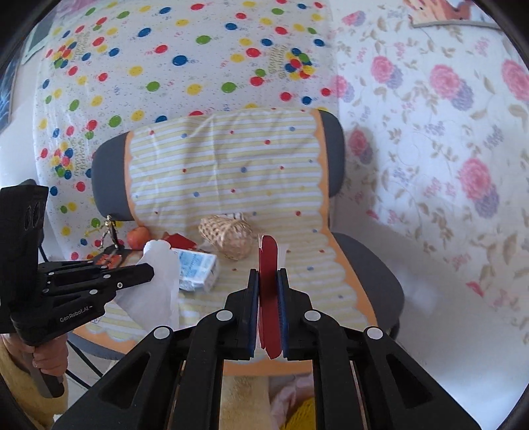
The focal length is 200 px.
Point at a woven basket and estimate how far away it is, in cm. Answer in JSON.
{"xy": [230, 236], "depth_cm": 42.3}
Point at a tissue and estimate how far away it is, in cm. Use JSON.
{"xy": [151, 303], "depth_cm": 16.1}
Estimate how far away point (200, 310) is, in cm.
31.5
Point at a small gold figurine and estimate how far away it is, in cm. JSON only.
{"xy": [111, 230], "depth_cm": 50.4}
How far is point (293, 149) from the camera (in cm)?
51.1
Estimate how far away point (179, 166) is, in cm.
47.8
